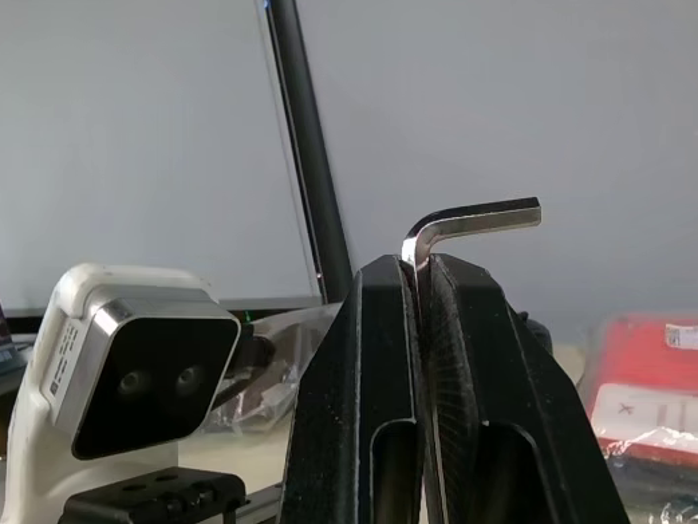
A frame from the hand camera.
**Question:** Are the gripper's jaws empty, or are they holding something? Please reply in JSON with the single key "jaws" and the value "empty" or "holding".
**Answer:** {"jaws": "holding"}

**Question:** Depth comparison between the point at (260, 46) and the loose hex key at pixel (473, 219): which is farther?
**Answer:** point at (260, 46)

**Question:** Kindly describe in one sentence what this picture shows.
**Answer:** A black gripper grasps a shiny, bent metal hex key in front of a plain grey background, with a white and silver device with a glossy black face on the left and a red and white package on the right.

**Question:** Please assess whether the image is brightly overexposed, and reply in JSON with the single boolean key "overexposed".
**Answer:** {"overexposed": false}

